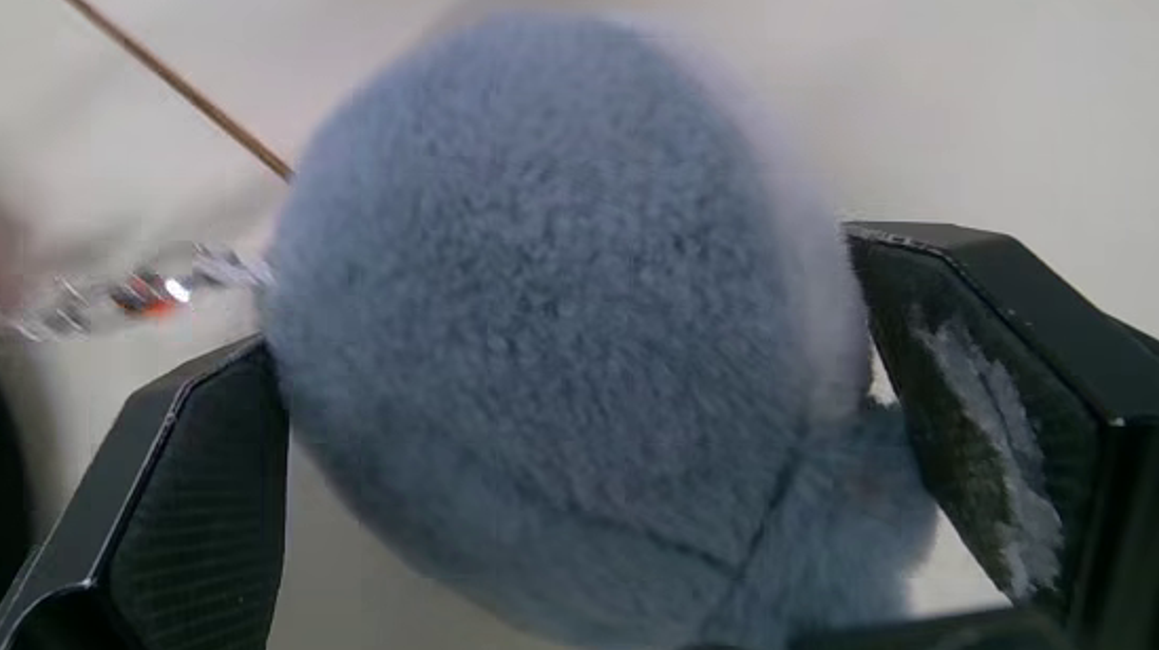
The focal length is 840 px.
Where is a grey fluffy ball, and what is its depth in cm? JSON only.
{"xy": [547, 319], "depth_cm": 7.8}
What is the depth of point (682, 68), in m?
0.082
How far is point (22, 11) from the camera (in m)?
0.150
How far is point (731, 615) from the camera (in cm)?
7.5
